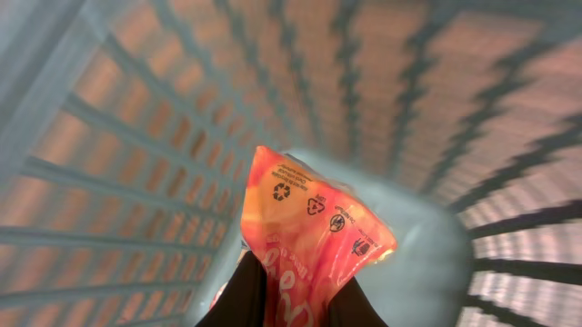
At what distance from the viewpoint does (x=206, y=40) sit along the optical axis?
191mm

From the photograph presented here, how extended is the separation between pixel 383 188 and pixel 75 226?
26.3cm

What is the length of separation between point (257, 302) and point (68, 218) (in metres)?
0.167

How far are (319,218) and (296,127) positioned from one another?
0.223 metres

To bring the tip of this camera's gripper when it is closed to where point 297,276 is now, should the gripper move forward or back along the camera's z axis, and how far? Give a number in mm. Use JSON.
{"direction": "back", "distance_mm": 26}

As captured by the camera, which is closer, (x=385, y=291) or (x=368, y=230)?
(x=368, y=230)

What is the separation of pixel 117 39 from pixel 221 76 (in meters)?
0.076

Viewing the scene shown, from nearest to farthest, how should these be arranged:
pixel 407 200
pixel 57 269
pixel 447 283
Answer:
pixel 57 269 < pixel 447 283 < pixel 407 200

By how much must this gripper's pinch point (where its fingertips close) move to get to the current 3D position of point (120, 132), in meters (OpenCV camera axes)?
(-0.105, -0.054, 0.085)

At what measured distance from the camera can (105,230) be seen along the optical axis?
0.197 metres

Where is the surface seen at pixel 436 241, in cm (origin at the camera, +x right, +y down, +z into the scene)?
(13.9, 7.4, 28.3)

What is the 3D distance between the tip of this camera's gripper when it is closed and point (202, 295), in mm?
263

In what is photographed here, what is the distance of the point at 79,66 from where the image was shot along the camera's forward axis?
148 millimetres

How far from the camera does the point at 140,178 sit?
8.13 inches

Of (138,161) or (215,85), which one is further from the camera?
(215,85)

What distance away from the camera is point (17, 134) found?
139mm

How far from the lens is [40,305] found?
17.6 cm

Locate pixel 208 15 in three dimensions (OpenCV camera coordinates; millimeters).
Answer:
(-51, -90, 177)

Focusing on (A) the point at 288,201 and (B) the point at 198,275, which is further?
(B) the point at 198,275

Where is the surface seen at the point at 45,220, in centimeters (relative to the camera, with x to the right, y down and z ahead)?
(-13.7, 3.1, 16.2)

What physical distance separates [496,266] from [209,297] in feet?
0.888

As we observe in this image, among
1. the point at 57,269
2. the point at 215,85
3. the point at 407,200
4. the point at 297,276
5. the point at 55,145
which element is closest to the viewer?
the point at 297,276

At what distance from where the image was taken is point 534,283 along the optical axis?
0.557ft

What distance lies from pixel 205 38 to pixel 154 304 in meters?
0.230

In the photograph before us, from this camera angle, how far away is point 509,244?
0.202m

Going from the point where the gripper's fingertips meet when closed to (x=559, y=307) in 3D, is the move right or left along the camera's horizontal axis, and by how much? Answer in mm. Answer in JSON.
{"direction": "right", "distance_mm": 135}

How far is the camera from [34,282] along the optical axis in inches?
6.61
